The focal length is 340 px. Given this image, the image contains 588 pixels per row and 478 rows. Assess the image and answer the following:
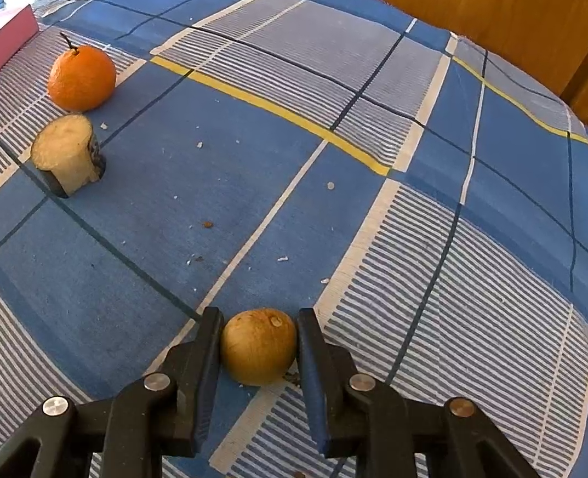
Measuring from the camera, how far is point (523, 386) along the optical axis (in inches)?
4.82

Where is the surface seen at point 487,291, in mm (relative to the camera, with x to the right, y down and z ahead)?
(94, 26, 142)

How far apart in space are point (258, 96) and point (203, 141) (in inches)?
1.78

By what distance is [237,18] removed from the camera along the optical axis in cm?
22.0

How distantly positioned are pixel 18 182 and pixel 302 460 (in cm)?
18.4

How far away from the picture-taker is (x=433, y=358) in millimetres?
124

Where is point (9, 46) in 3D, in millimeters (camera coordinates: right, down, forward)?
(-230, -160, 167)

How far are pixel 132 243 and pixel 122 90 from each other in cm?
10.6

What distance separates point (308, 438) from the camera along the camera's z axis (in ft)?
0.34

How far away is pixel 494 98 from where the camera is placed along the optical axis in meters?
0.22

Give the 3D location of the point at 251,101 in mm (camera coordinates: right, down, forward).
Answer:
(-22, -76, 176)

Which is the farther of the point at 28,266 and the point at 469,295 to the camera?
the point at 469,295

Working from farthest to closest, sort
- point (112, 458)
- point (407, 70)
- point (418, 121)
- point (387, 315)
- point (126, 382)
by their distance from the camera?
point (407, 70) > point (418, 121) > point (387, 315) > point (126, 382) > point (112, 458)

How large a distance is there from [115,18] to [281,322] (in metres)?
0.27

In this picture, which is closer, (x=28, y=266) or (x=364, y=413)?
(x=364, y=413)

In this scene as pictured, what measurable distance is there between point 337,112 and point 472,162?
8.7 centimetres

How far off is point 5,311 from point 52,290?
1.06 inches

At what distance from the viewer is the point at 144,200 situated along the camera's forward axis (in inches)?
5.47

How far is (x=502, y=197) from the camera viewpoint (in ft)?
0.56

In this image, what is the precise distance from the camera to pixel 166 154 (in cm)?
15.2

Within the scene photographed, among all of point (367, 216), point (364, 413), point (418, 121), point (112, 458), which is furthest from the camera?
point (418, 121)

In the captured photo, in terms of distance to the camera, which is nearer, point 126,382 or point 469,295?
point 126,382

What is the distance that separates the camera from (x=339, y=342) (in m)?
0.12
